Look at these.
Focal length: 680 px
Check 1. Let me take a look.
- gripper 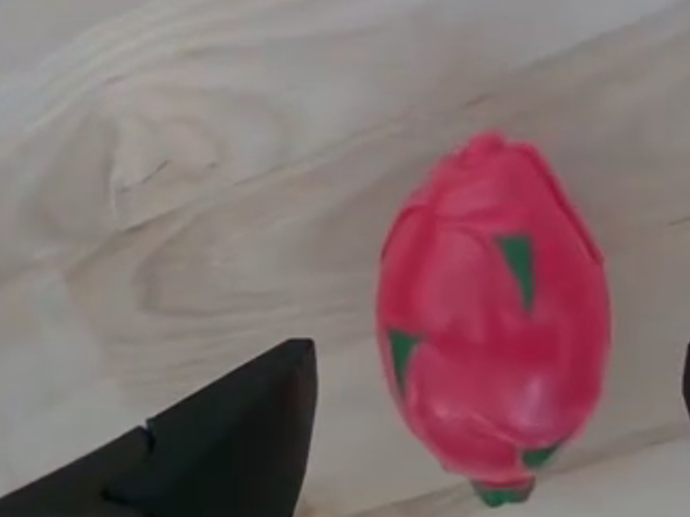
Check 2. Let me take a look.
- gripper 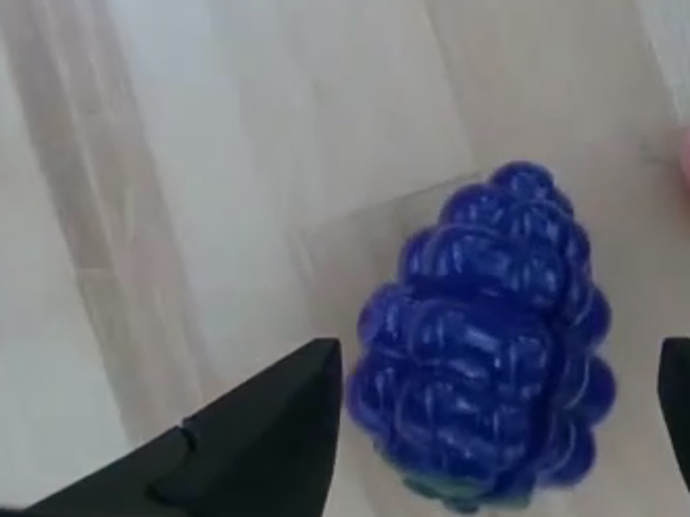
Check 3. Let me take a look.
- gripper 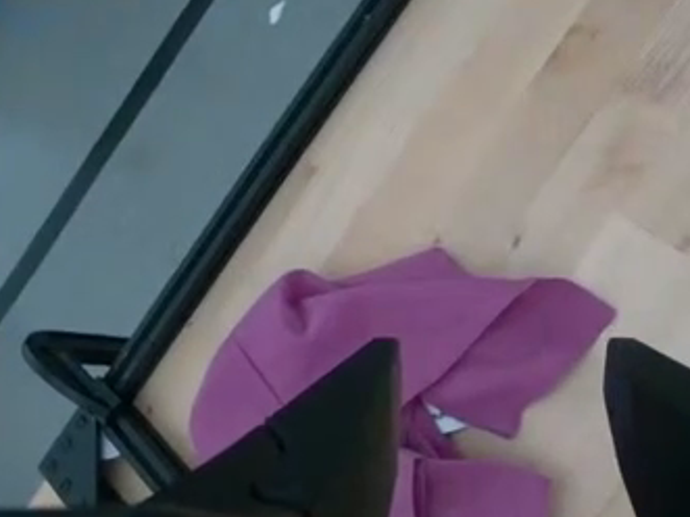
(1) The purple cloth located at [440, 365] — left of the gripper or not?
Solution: Yes.
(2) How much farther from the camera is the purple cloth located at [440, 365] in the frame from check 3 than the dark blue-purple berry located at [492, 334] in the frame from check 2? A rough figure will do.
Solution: 28 cm.
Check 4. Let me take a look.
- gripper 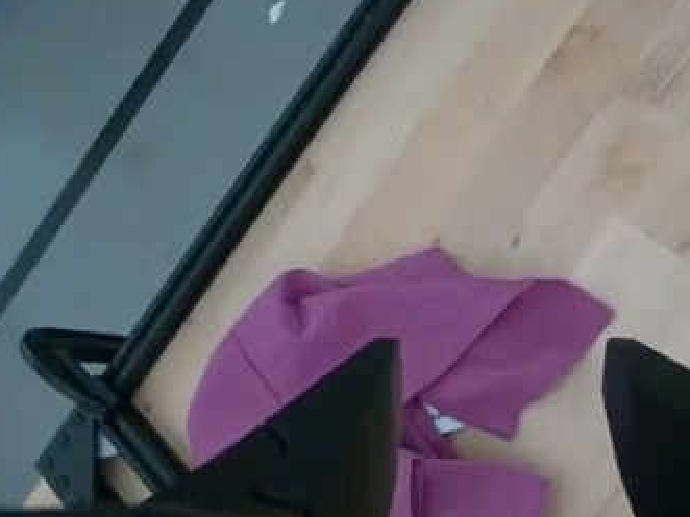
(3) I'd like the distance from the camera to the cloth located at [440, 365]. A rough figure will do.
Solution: Roughly 39 cm.
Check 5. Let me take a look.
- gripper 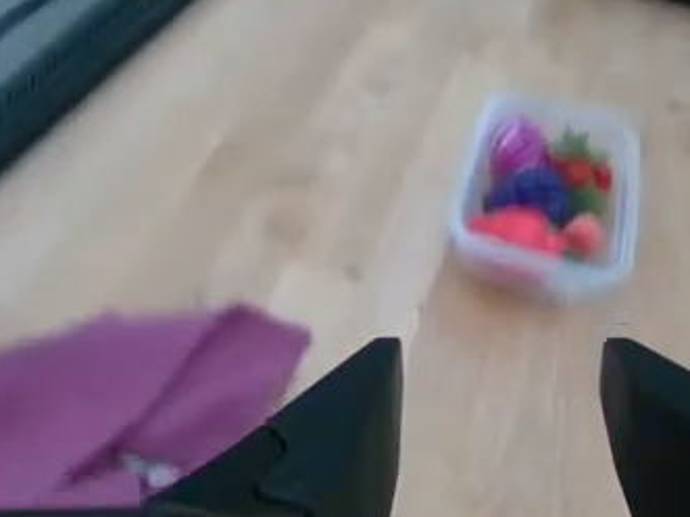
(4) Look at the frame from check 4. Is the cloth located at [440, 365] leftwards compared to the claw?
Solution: Yes.
